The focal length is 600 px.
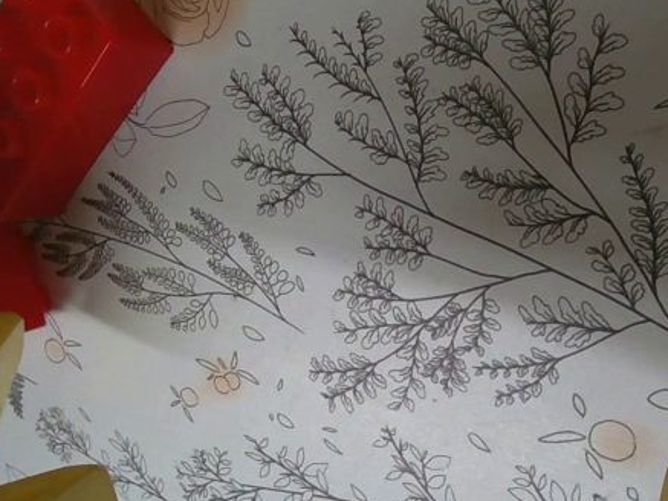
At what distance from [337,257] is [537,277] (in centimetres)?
4.5

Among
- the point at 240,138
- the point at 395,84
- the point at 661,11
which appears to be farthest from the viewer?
the point at 240,138

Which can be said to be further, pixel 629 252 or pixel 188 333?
pixel 188 333

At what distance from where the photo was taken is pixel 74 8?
13.7 centimetres

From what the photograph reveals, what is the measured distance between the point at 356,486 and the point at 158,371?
6.5cm

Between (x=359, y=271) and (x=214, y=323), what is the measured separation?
4.5cm

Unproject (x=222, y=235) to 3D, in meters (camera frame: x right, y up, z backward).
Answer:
(-0.028, 0.004, -0.152)

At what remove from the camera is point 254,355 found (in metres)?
0.15

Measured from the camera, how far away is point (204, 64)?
5.77 inches

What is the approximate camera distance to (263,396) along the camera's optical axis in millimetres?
154

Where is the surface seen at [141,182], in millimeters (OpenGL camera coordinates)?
(-50, 18, -162)

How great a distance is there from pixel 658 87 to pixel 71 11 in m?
0.12

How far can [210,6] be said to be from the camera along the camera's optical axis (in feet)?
0.47

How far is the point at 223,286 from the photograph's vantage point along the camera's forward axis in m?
0.15

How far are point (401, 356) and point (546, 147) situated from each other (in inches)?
2.18

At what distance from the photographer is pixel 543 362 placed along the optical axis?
0.391ft

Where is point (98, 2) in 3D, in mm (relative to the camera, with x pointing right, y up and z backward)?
(-53, 56, -139)

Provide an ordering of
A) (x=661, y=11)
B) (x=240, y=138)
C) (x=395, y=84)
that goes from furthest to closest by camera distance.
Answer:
(x=240, y=138) > (x=395, y=84) > (x=661, y=11)

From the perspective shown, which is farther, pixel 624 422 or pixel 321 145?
pixel 321 145

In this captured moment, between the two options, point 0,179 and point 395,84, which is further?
point 0,179

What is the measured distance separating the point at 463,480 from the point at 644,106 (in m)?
0.09

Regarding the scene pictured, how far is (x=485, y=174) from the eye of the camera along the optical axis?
0.390ft

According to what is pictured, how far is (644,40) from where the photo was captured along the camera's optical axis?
102 mm
